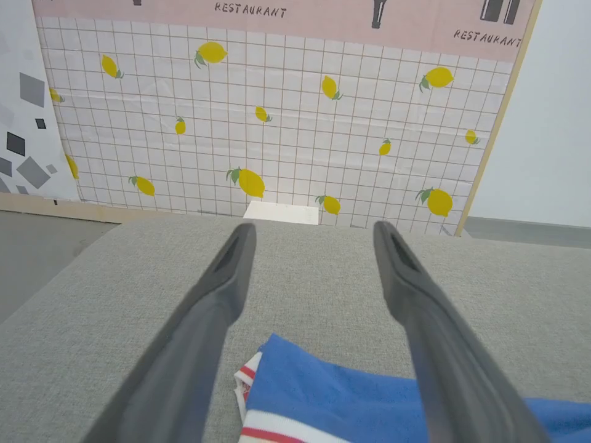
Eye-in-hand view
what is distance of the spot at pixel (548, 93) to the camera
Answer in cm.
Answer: roughly 84.5 cm
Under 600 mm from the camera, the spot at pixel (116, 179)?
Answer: nope
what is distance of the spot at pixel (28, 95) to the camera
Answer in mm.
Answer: roughly 786 mm
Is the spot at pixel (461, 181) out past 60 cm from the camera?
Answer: yep
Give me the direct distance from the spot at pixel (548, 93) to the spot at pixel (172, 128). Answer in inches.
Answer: roughly 42.7 in
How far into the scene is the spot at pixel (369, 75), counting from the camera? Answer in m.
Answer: roughly 0.712 m
